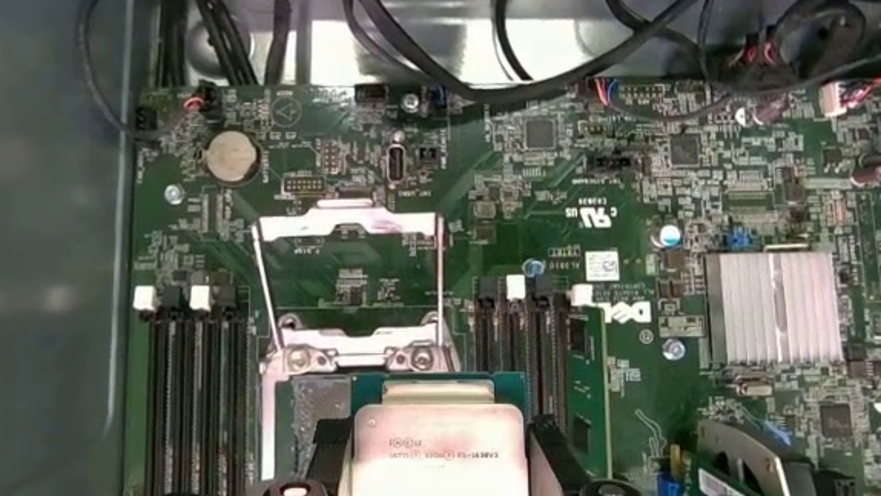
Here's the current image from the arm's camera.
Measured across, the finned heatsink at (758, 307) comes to 5 cm.
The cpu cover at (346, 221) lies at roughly 24 cm from the camera.
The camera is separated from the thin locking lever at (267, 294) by 23 cm.
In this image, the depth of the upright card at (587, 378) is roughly 21 cm.
